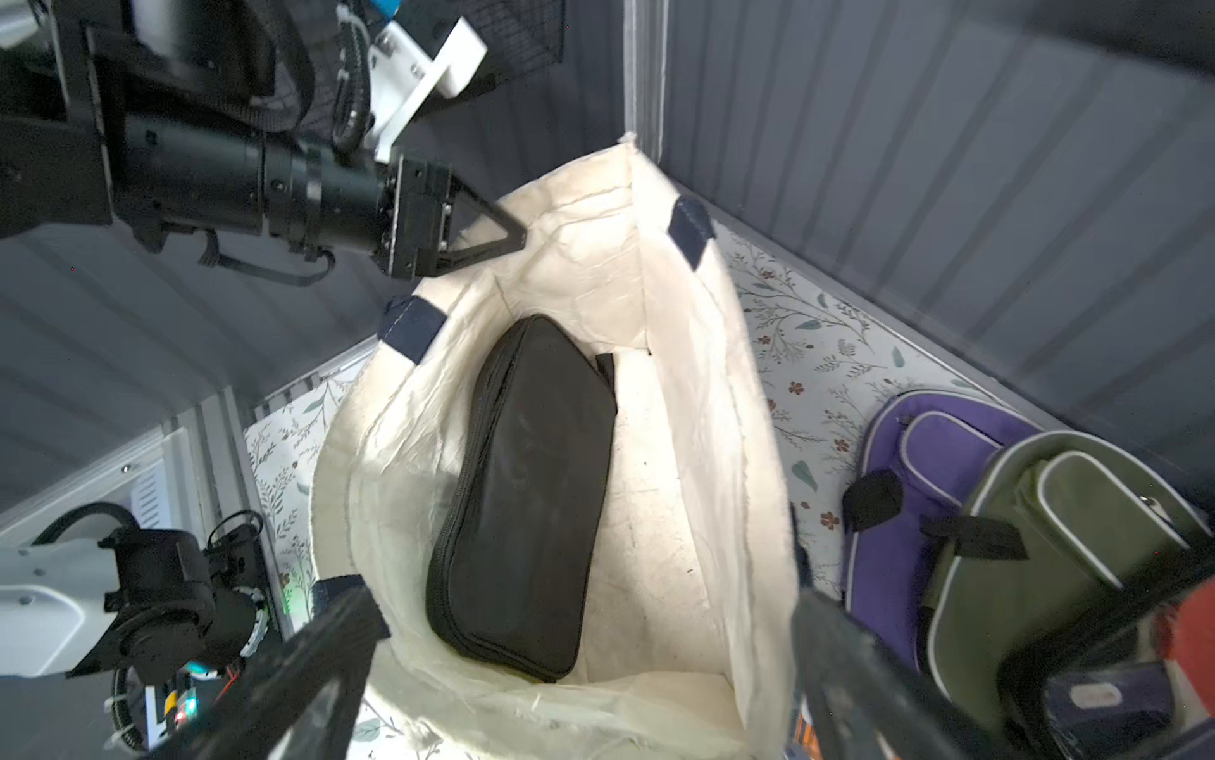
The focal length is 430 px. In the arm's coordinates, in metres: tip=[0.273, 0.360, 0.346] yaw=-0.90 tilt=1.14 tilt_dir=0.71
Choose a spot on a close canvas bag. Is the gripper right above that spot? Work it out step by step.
Close canvas bag: at (706, 631)
Spot straight below the gripper: (626, 705)
Gap right in the picture ≈ 0.072 m
Gap up in the picture ≈ 0.049 m
Picture right, in the arm's axes = (cos(yaw), sin(yaw)) = (cos(-0.90), sin(-0.90)) = (0.622, -0.783)
Picture up, in the arm's axes = (-sin(yaw), cos(yaw)) = (0.783, 0.622)
Move = gap right × picture right + gap up × picture up = 0.072 × (0.622, -0.783) + 0.049 × (0.783, 0.622) = (0.083, -0.026) m
Goal = tip + move = (0.273, 0.360) + (0.083, -0.026) = (0.356, 0.334) m
Distance to move = √(0.083² + (-0.026)²) = 0.087 m
Lined up (within 0.02 m)? 0.087 ≥ 0.02, so no
